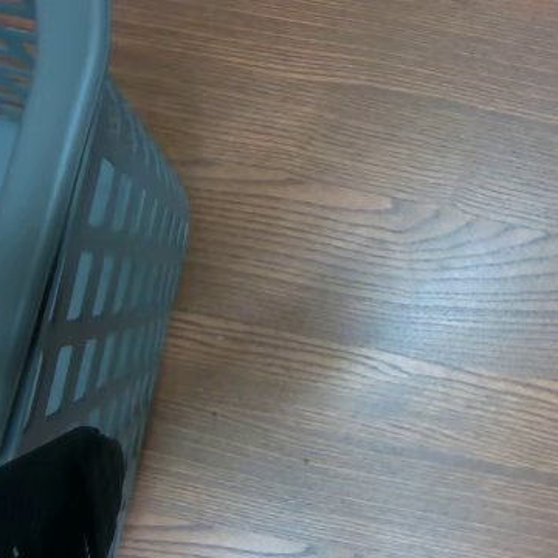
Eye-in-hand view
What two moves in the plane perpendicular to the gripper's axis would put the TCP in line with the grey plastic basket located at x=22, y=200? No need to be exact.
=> Left 8 cm, up 4 cm.
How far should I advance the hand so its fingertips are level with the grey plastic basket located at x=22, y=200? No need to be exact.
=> 4 cm.
